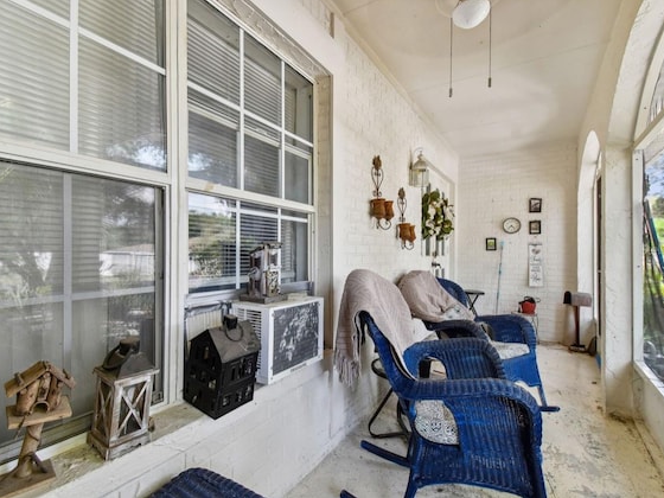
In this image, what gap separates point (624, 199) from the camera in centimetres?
262

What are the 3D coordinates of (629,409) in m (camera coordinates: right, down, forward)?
(2.22, 1.20, 2.62)

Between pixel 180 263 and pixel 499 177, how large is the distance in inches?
210

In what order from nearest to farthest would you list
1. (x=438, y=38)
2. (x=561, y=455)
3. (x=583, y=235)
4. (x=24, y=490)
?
(x=24, y=490) < (x=561, y=455) < (x=438, y=38) < (x=583, y=235)

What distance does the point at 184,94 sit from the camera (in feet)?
4.43

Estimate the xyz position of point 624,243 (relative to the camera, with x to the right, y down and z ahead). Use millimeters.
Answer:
(2180, -41, 2607)

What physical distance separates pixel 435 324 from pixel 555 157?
12.9ft

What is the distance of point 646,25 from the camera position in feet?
6.69

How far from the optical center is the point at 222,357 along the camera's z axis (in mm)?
1237

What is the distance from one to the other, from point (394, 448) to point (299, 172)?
1.84 metres

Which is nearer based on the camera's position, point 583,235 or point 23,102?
point 23,102

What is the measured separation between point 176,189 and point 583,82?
3785mm

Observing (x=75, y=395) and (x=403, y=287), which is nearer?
(x=75, y=395)

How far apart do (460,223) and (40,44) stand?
18.3 ft

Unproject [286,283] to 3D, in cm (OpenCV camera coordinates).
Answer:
(-27, 21, 199)

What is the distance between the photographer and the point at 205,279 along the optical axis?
4.93 ft

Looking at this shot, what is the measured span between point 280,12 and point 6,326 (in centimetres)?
177

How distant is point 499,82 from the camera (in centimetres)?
320

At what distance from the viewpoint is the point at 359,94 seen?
8.45 ft

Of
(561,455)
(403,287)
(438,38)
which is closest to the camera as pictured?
(561,455)

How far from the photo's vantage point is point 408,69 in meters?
2.99

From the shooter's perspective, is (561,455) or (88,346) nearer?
(88,346)

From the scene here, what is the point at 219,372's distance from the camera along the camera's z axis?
1.24 m
